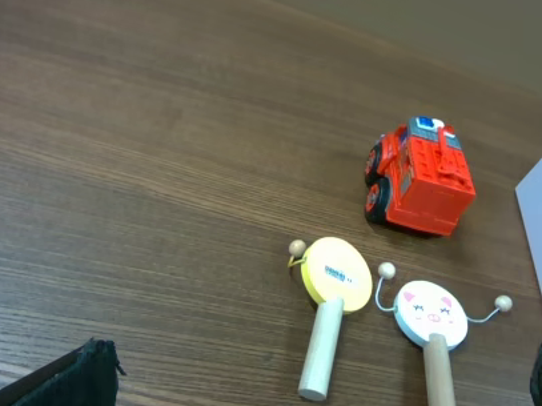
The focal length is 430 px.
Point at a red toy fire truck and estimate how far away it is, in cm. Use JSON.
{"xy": [422, 179], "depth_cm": 28.2}
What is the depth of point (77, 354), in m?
0.08
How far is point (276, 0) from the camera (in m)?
0.56
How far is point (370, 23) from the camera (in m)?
0.58
